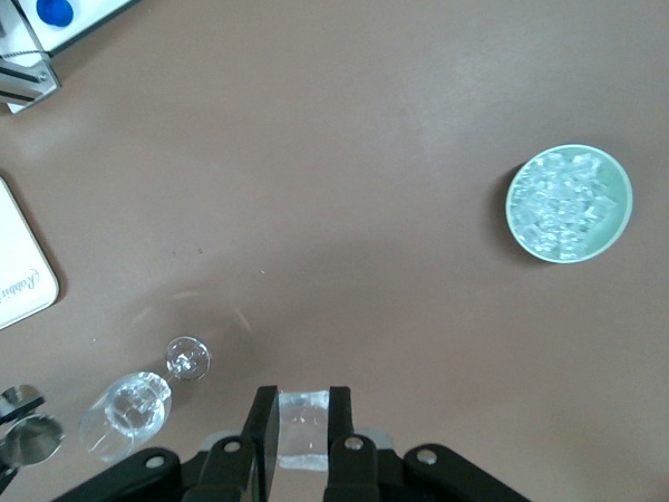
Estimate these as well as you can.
How far does the surface at 319,365 lie from the point of view of this shot?
Options: 34.7 centimeters | 61.3 centimeters
61.3 centimeters
how far away is the surface at 120,153 from the camera in this shot
Options: 493.7 centimeters | 120.5 centimeters | 59.5 centimeters | 243.9 centimeters
59.5 centimeters
From where this photo was taken, how far away is the surface at 525,355?
Options: 98.0 centimeters | 33.8 centimeters | 166.9 centimeters | 57.5 centimeters
57.5 centimeters
